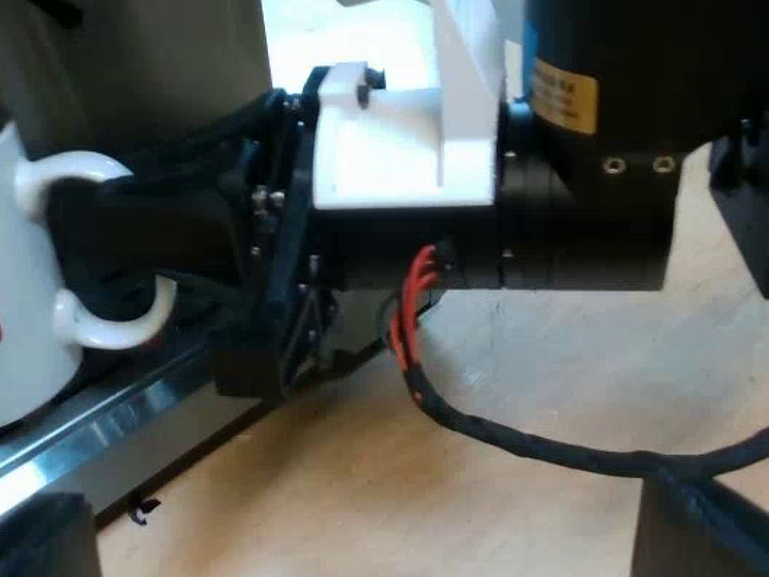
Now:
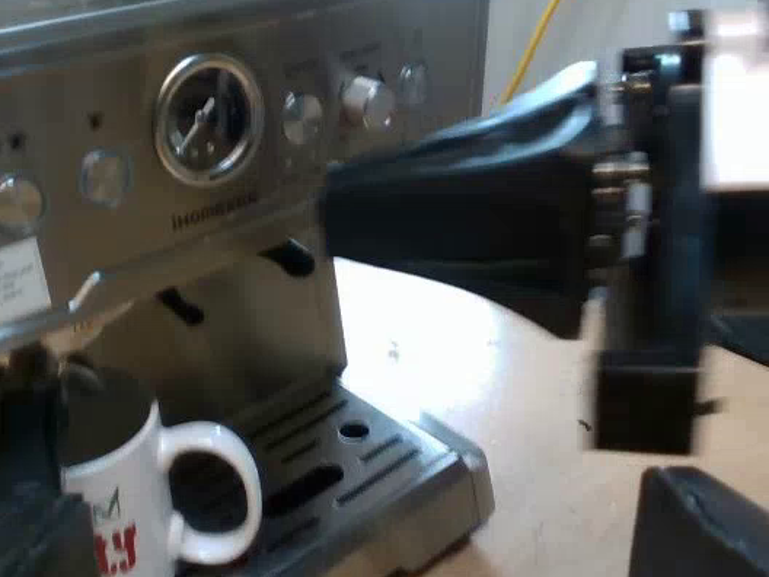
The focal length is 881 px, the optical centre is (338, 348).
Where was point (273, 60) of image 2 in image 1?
out of view
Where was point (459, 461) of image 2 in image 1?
hidden
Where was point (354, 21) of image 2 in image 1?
out of view
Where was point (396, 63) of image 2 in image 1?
out of view
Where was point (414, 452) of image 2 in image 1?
hidden
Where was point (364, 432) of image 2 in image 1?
hidden
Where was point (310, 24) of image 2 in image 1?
out of view
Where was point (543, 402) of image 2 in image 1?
hidden
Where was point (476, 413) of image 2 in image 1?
hidden
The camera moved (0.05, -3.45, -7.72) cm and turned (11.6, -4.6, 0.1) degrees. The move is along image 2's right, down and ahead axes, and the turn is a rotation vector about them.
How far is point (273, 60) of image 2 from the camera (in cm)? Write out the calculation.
Match in image 1: out of view, so can't triangulate
Depth by eye ≈ 31.8 cm
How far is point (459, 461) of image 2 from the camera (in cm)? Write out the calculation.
Match in image 1: hidden, so can't triangulate
Depth by eye ≈ 50.1 cm
